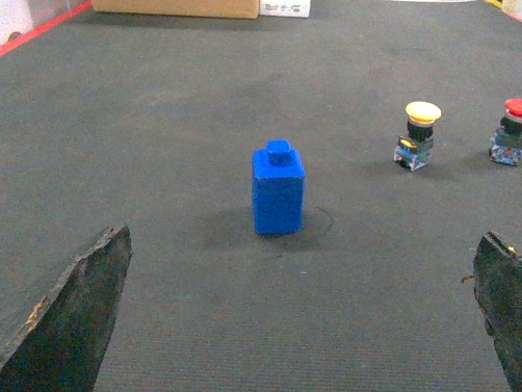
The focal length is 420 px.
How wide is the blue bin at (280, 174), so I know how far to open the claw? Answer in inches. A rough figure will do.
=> 2in
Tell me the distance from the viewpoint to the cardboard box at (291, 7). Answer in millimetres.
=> 1169mm
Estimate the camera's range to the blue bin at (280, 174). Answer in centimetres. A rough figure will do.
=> 39cm
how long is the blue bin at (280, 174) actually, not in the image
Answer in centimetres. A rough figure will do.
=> 9cm
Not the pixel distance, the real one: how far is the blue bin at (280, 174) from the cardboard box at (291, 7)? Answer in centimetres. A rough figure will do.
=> 89cm
